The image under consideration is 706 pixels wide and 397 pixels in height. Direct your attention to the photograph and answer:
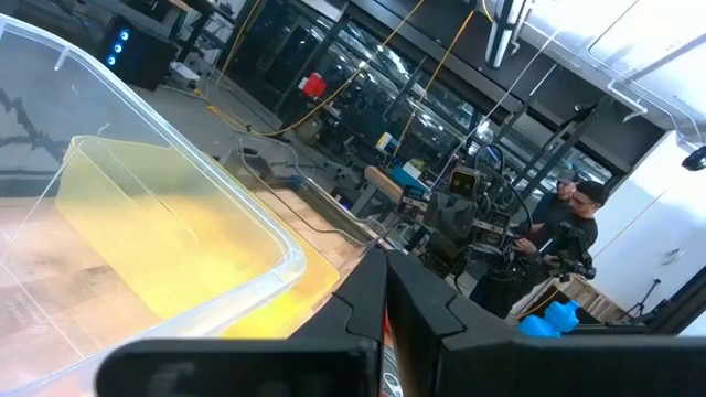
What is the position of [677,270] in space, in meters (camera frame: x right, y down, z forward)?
(3.144, 0.672, 3.438)

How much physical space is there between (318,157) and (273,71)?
1.302m

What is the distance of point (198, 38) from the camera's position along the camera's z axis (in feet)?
13.811

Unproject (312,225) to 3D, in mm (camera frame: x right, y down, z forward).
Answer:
(-82, 46, 690)

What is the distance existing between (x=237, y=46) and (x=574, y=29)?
3838 millimetres

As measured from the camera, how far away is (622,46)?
10.236 feet

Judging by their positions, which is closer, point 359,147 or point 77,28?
point 77,28

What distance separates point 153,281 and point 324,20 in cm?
460.4

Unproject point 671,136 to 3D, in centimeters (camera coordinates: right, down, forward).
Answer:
(305.6, -63.5, 341.1)

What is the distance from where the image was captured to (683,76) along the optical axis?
9.735 feet

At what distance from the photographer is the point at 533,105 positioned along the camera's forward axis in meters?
3.762

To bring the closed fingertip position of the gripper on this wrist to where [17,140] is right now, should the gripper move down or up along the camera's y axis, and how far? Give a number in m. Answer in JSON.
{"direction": "up", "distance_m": 0.065}

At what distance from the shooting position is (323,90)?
433.6 centimetres

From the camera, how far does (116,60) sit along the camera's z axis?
2.984m

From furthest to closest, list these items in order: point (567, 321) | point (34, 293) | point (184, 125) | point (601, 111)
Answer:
point (601, 111) → point (184, 125) → point (567, 321) → point (34, 293)

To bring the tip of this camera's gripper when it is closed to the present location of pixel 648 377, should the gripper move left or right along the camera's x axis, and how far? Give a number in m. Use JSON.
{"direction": "right", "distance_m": 0.020}

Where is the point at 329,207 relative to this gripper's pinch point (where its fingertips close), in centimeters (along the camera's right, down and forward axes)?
(-7.0, -0.5, 72.1)

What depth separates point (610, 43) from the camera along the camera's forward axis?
3.165 meters

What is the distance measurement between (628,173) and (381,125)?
2.565 meters

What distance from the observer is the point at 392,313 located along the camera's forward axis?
9.0 centimetres

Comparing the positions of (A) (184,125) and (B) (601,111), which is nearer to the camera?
(A) (184,125)

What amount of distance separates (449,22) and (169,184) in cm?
432.8

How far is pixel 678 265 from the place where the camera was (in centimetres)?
343.5

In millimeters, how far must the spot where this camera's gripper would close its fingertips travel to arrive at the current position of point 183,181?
196

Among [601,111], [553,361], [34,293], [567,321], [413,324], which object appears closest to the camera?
[553,361]

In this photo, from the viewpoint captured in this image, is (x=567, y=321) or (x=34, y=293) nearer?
(x=34, y=293)

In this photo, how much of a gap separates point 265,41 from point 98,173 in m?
4.788
